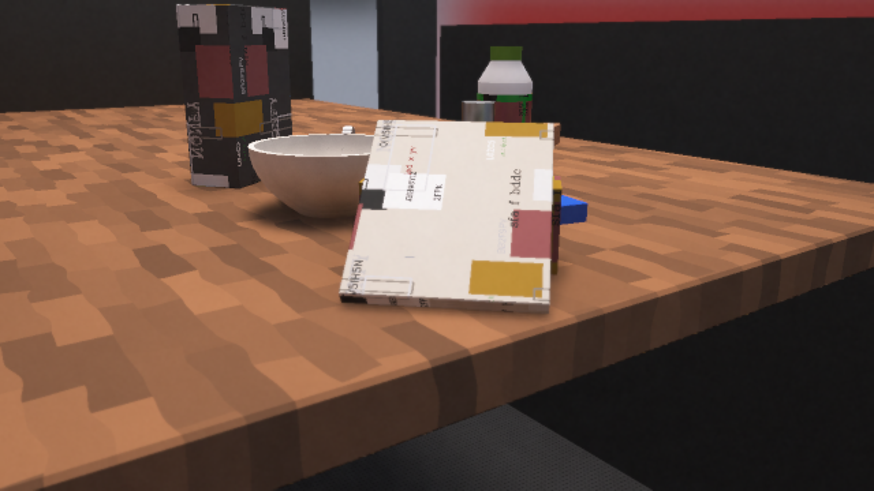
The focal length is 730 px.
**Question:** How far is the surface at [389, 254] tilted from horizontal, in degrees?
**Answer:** 38

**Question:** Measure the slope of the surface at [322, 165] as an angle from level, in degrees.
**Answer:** 81

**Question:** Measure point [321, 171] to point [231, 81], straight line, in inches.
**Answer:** 6.1

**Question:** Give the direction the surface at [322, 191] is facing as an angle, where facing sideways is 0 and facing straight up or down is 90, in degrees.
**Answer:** 34

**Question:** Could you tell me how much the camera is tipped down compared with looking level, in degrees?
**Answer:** 16

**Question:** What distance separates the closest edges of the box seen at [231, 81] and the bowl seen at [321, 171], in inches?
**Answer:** 2.1

